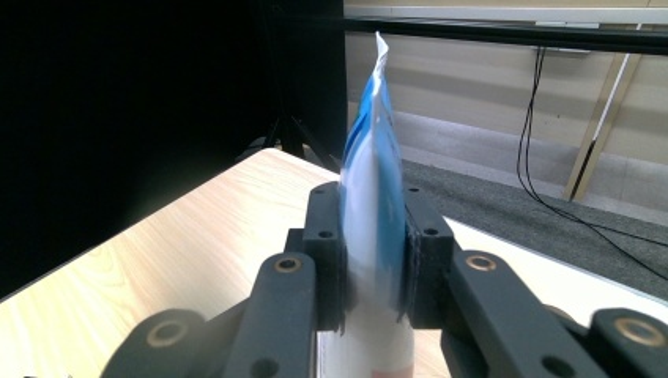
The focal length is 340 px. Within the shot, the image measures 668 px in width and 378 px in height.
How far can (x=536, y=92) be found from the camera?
1.253 meters

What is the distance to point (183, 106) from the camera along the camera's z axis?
1.200 metres

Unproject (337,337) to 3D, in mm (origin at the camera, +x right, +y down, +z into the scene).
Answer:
(1, 39, 89)

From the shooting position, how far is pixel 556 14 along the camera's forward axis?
1.026 meters

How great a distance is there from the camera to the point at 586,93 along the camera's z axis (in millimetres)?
1164

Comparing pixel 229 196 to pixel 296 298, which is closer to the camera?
pixel 296 298

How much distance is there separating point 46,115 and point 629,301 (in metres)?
1.225

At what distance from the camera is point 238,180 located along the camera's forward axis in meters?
0.626

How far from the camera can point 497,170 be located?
161.4 centimetres

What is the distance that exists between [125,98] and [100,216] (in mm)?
381

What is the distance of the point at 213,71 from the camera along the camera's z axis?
126.4 cm

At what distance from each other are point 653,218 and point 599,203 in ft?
0.556

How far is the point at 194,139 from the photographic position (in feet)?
4.175

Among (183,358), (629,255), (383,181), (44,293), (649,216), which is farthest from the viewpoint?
(649,216)

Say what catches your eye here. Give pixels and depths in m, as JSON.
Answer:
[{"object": "tube", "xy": [372, 205], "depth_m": 0.080}]

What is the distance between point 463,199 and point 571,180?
41.5 centimetres

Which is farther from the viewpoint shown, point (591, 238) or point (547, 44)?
point (591, 238)

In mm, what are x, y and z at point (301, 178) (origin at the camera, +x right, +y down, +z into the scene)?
(-55, -19, 607)
